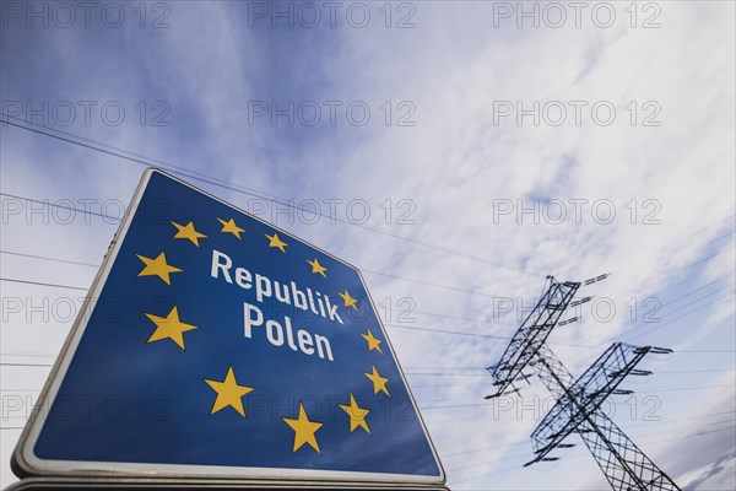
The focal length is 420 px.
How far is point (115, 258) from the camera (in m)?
1.847
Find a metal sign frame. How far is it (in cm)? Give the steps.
Position in the image: (184, 473)
Endpoints: (52, 370), (434, 451)
Size in the image = √((434 - 52)² + (451 - 370)²) = 390 px
True size ≈ 128.0 cm
Distance from the camera = focal length × true size / size in the image = 420 × 128.0 / 390 = 137.8 cm
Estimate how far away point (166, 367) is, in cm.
168.2
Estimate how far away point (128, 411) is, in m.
1.475
